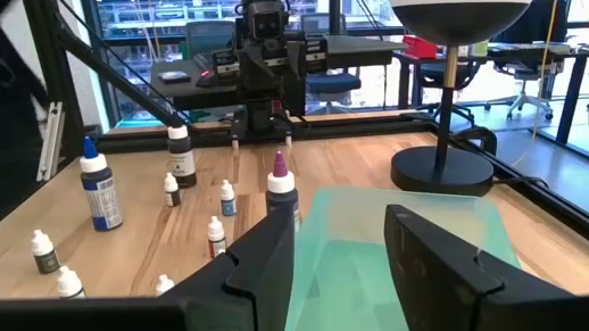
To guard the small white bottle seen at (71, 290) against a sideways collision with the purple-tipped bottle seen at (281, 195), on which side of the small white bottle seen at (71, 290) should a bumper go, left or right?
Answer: right
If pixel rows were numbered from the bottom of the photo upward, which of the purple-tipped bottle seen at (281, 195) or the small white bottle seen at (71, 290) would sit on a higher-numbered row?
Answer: the purple-tipped bottle
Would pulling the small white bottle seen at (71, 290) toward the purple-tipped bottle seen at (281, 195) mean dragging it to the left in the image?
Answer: no
